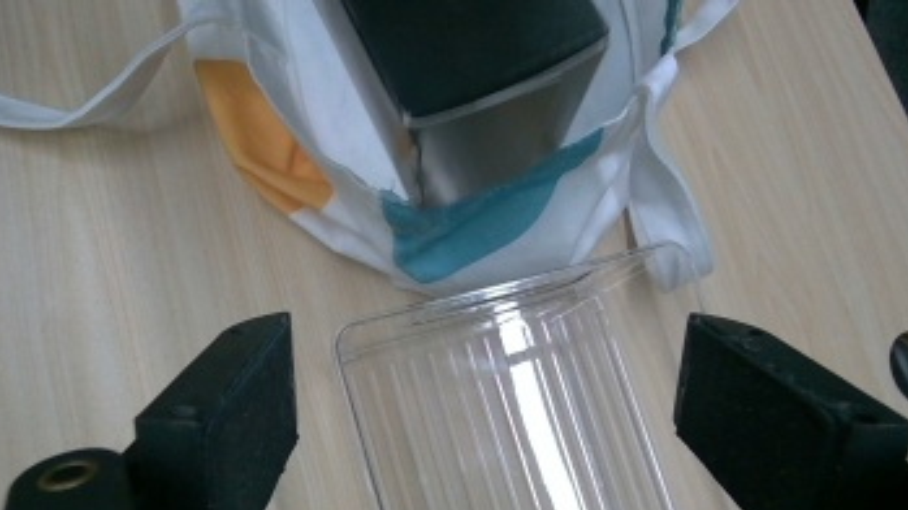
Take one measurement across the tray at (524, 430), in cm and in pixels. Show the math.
True span ≈ 14.9 cm
Opposite edges: (375, 492), (652, 441)
Apparent span = √((652 - 375)² + (492 - 441)²) = 282 px
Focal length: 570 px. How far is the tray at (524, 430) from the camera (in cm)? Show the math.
Depth = focal length · true span / apparent span = 570 · 14.9 / 282 = 30.1 cm
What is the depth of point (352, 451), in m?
0.269
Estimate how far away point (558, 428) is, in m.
0.293
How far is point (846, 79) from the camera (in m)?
0.399
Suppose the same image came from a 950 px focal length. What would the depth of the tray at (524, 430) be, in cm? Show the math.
Depth = focal length · true span / apparent span = 950 · 14.9 / 282 = 50.2 cm
